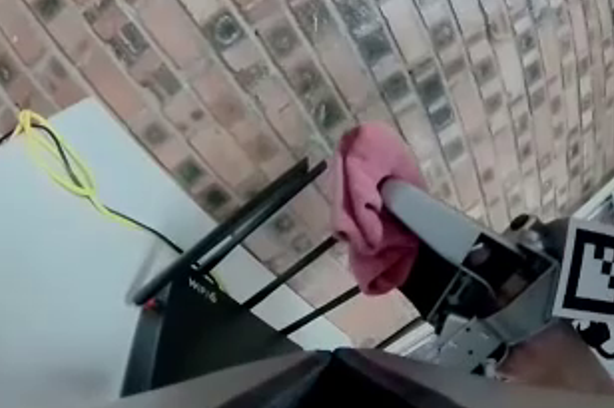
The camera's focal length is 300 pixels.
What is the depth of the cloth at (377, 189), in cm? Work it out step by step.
True span: about 12.9 cm
Opposite edges: (374, 123), (384, 294)
Apparent span = sqrt((384 - 374)^2 + (294 - 123)^2) = 171 px
Depth = focal length * true span / apparent span = 300 * 12.9 / 171 = 22.6 cm
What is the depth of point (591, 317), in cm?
15.3
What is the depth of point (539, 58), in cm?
55.4
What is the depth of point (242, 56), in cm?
41.8
